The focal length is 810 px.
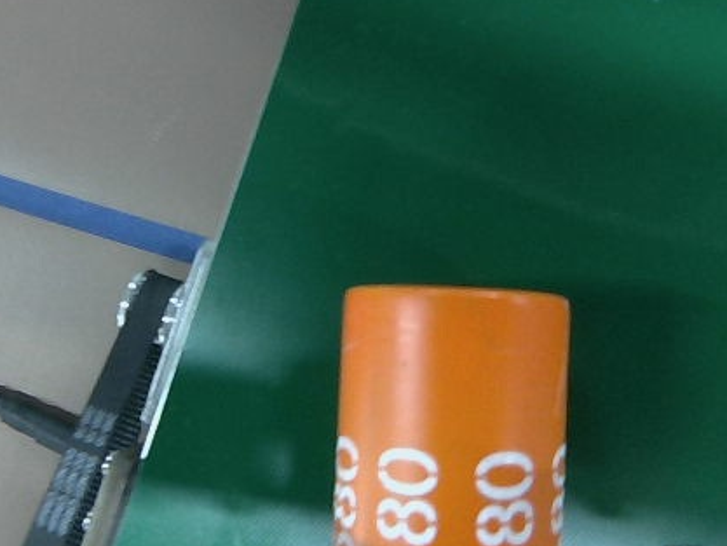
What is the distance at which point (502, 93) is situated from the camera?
0.19 metres

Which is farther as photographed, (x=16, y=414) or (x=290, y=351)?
(x=16, y=414)

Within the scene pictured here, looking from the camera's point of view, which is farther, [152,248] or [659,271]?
[152,248]

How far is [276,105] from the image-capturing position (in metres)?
0.19

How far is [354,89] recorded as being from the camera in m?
0.19

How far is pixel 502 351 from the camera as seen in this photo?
0.469 ft

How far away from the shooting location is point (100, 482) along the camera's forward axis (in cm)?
21.2

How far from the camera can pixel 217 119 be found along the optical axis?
0.27 m

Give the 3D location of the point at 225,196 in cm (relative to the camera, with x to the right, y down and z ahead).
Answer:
(-4.6, -2.5, 26.8)

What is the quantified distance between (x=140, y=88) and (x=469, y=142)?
135 millimetres

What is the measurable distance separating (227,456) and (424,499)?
6.5 cm

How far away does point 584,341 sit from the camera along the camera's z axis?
18.3 centimetres

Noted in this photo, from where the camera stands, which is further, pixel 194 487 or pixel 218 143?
pixel 218 143

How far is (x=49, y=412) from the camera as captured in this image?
266mm

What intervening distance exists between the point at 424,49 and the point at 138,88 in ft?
0.40

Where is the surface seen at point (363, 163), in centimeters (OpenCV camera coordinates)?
(0.0, -2.6, 19.0)

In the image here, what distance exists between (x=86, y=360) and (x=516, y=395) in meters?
0.17

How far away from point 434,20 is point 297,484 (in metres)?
0.11

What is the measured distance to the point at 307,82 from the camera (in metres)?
0.19

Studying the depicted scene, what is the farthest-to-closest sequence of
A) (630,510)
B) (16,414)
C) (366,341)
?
1. (16,414)
2. (630,510)
3. (366,341)

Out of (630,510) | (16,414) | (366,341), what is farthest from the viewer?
(16,414)

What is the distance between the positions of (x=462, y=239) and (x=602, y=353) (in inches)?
1.59

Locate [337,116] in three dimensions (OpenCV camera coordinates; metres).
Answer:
(-0.006, -0.037, 0.191)
